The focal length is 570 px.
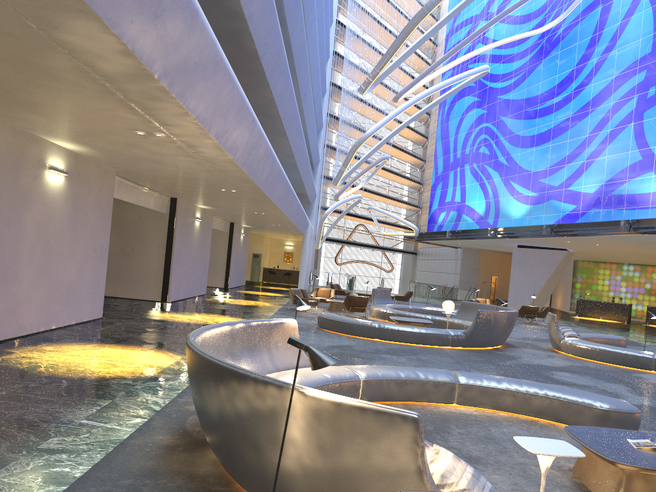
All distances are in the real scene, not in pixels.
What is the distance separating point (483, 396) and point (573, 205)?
2422cm

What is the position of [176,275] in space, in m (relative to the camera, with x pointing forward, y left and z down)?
(19.11, 5.10, 0.35)

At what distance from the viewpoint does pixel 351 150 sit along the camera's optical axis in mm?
26859

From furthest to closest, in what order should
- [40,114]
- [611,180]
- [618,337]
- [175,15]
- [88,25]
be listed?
1. [611,180]
2. [618,337]
3. [40,114]
4. [175,15]
5. [88,25]

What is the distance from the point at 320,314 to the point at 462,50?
3273cm

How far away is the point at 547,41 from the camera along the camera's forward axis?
32032 mm

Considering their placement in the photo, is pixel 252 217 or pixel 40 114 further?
pixel 252 217

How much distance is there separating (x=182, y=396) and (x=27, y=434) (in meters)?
1.98

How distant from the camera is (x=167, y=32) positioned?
547cm

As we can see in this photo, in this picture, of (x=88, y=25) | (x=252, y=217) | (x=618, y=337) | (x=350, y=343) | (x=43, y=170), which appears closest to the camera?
(x=88, y=25)

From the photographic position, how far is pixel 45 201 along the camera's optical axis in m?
10.1

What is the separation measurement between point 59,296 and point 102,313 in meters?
3.18

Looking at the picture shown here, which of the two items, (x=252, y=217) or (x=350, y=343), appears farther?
(x=252, y=217)

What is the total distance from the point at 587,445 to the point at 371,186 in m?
49.9

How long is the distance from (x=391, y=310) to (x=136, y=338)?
10.1 m

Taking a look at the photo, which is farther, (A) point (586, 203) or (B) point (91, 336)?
(A) point (586, 203)

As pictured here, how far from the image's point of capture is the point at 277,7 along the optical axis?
16.9 m

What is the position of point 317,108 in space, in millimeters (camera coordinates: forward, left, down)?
(35478, 660, -9799)

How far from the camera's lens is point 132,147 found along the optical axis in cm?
999

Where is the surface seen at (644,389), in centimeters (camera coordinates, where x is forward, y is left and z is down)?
(1041, -579, 227)

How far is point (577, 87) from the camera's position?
2929 cm

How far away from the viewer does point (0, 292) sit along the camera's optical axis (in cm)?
900

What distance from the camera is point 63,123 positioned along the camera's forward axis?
27.7 ft
